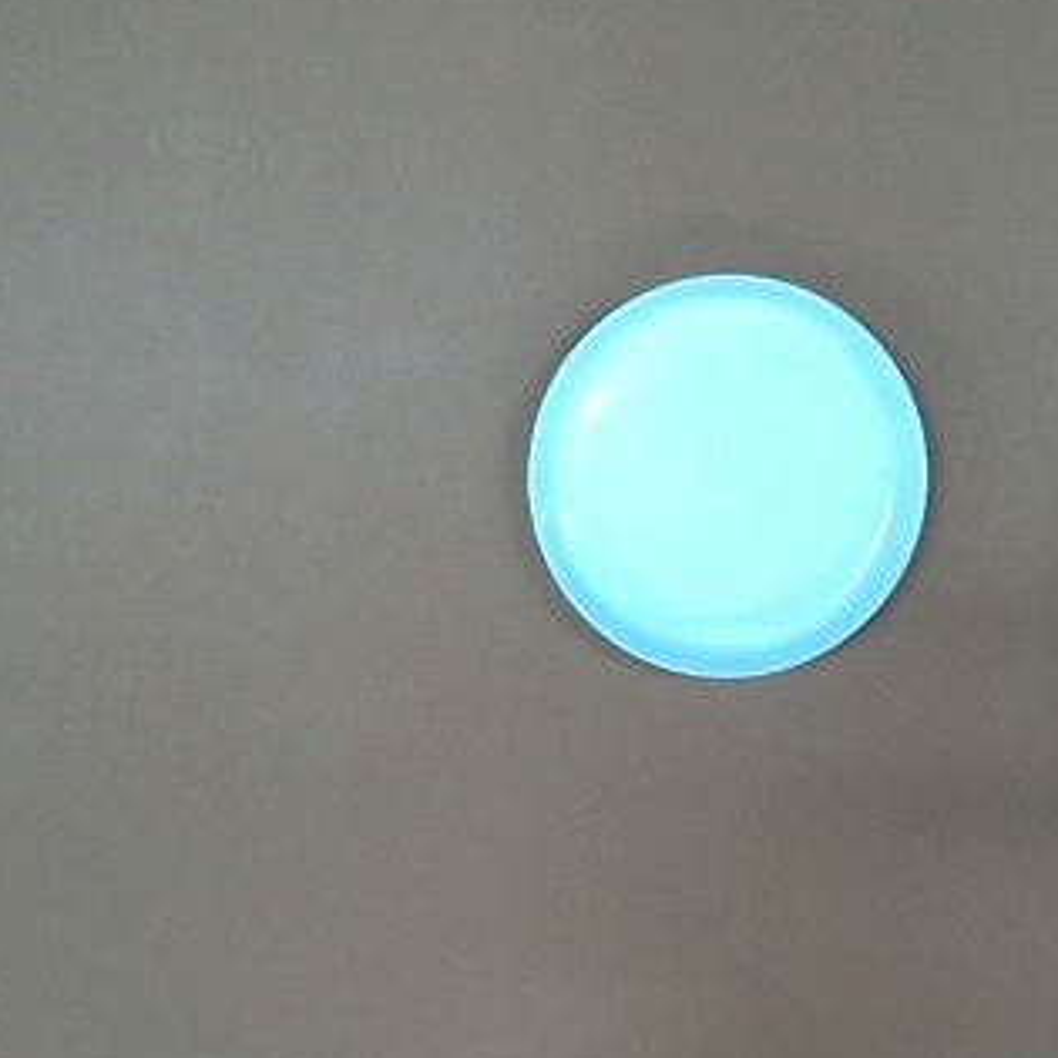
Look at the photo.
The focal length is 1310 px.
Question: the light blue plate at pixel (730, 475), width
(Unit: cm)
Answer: ~18.5 centimetres

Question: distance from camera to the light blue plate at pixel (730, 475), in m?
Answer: ~0.613 metres

